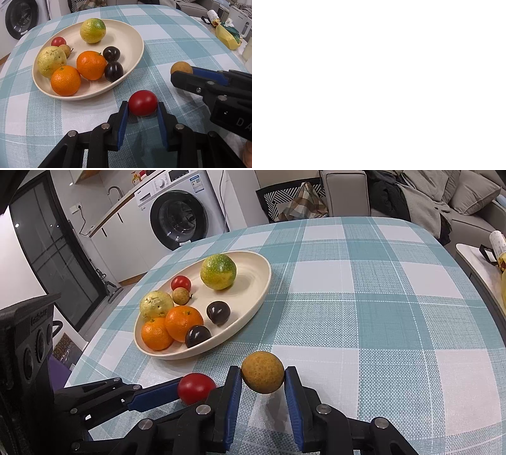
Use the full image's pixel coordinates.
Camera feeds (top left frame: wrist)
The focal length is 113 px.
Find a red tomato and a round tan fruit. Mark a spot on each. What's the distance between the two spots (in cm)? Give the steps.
Red tomato: at (143, 102), depth ≈ 10.8 cm
Round tan fruit: at (181, 68), depth ≈ 12.6 cm
Offset across the image ≈ 5.7 cm
Depth offset = 12.6 - 10.8 = 1.8 cm
Distance = √(offset across the image² + depth offset²) = √(5.7² + 1.8²) = 6.0 cm
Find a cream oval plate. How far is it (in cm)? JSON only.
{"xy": [131, 37], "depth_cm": 20.0}
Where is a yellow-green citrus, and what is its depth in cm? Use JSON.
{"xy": [92, 28], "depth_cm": 16.3}
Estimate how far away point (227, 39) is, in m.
0.426
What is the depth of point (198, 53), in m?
0.219
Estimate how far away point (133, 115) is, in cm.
12.4
